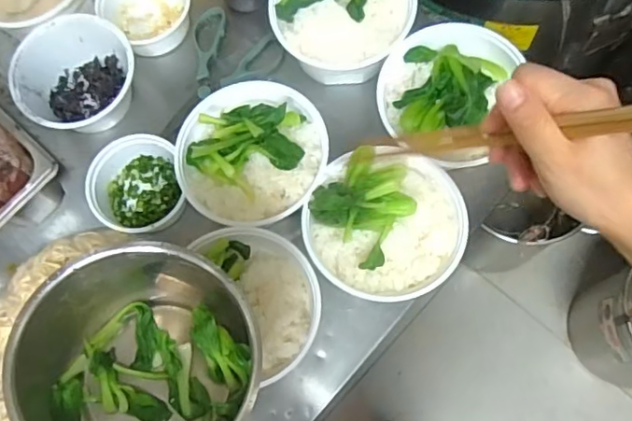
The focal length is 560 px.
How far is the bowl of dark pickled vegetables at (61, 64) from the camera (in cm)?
69.2
